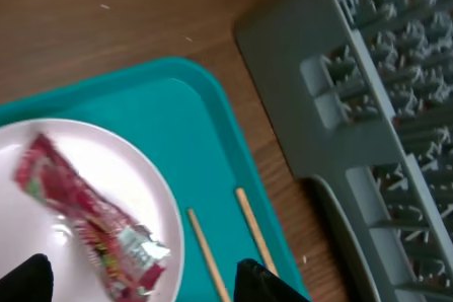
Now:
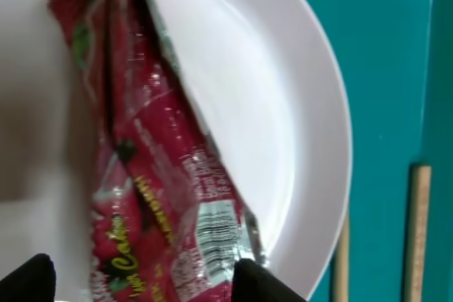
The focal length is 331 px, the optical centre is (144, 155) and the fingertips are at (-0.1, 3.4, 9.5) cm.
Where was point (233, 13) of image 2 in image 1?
[100, 148]
